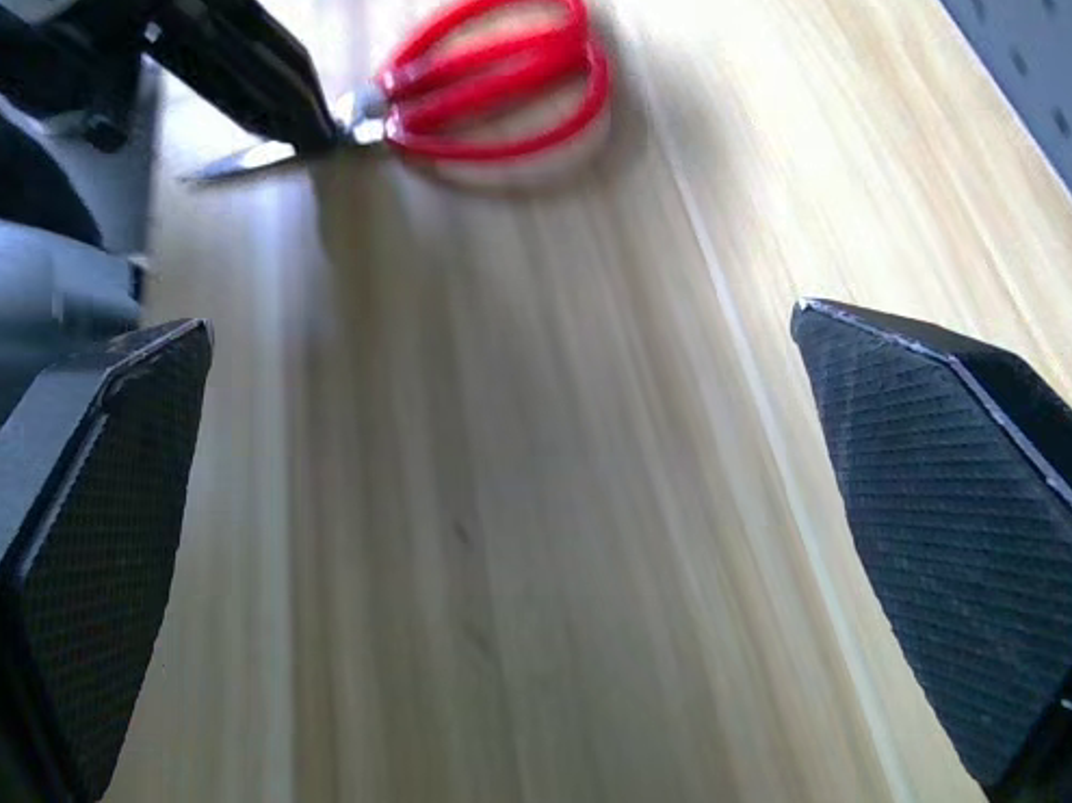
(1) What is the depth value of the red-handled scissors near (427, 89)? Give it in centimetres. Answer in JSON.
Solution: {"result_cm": 31.8}
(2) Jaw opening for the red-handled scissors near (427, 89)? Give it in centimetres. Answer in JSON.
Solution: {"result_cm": 9.7}
